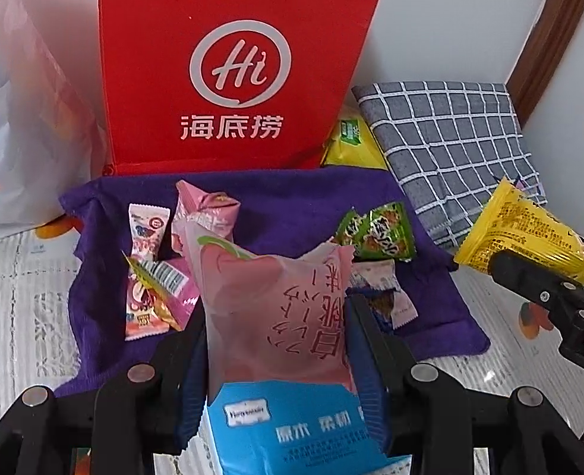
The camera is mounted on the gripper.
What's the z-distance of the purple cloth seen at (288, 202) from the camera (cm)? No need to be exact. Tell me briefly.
Around 40 centimeters.
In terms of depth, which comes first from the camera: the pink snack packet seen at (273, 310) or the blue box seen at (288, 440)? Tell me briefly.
Should be the pink snack packet.
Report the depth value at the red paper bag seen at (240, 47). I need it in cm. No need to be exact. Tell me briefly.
Roughly 26 centimeters.
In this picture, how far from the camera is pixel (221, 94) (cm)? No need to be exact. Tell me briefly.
About 29 centimeters from the camera.
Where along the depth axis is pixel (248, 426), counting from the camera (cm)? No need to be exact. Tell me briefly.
20 centimeters.
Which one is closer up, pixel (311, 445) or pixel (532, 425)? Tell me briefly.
Pixel (532, 425), I think.
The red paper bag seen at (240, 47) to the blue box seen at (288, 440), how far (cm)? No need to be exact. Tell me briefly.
It's about 28 centimeters.
